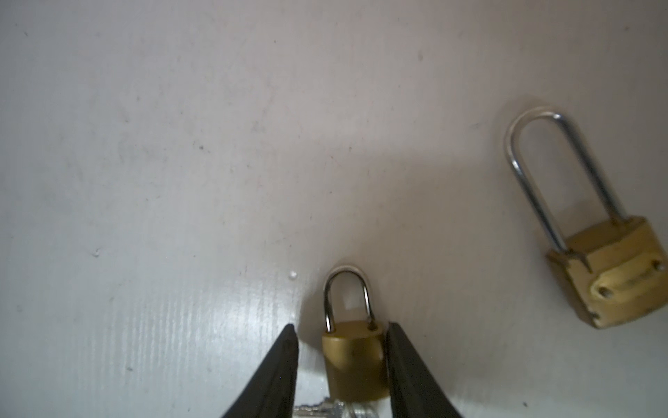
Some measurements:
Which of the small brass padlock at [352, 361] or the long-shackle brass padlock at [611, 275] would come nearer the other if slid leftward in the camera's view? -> the long-shackle brass padlock
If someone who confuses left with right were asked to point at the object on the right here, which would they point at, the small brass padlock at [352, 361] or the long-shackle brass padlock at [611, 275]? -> the small brass padlock
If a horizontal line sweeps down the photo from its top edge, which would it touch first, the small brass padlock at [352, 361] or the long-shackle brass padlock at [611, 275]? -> the long-shackle brass padlock
